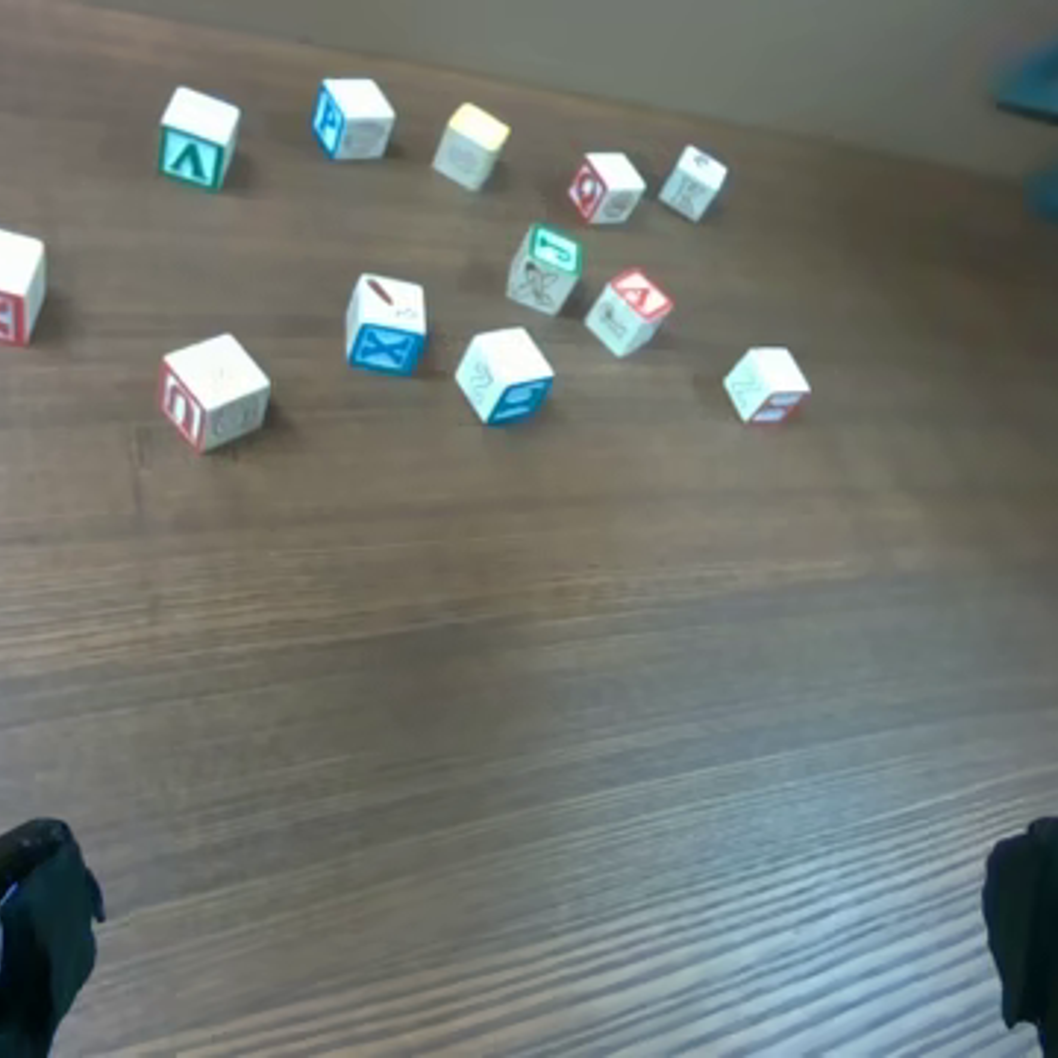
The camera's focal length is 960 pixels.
Which way across the photo must the red-printed white cube at (765,383) be dragged so that it reaches the blue-printed cube at (386,324)? Answer right or left.
left

Is the red-printed white cube at (765,383) slimmer than 2 cm? (yes/no)
No.

Is the blue-printed cube at (386,324) too wide for a 6 cm grip? (yes/no)
No.

